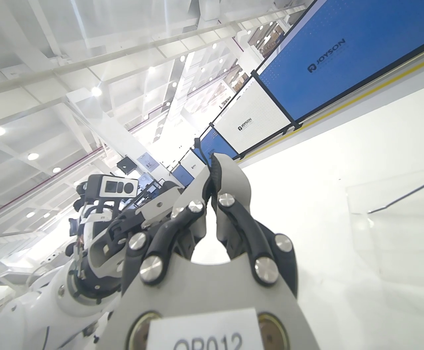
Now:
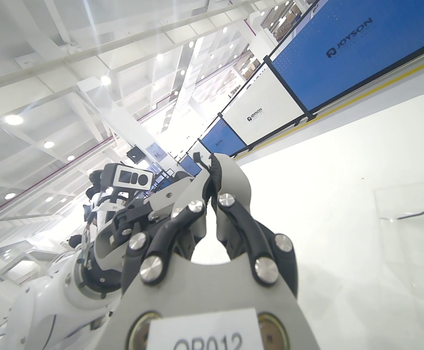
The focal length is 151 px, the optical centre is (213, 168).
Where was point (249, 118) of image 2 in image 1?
[239, 128]
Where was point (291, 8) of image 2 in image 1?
[275, 28]
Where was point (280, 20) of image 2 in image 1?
[265, 38]
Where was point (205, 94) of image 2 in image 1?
[196, 105]
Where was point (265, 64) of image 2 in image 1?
[252, 77]
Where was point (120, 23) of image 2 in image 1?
[113, 37]
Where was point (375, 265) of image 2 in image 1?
[352, 258]
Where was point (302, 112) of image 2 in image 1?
[289, 122]
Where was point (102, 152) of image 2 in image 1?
[91, 163]
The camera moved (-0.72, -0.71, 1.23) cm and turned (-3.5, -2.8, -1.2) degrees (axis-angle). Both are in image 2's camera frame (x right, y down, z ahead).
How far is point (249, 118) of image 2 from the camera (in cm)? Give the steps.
Same point in image 1: (239, 128)
Lens distortion: small
With the camera's turn undone = (239, 128) rotated by (3.5, 2.8, 1.2) degrees = (248, 118)
Parallax in x = 248 - 249 = -1 px, too small to triangulate
Depth ≈ 274.9 cm
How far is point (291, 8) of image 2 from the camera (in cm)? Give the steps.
Same point in image 1: (275, 28)
Lens distortion: small
With the camera's turn undone = (275, 28) rotated by (3.5, 2.8, 1.2) degrees = (291, 8)
Parallax in x = 291 - 291 = 0 px, too small to triangulate
Depth ≈ 691.4 cm
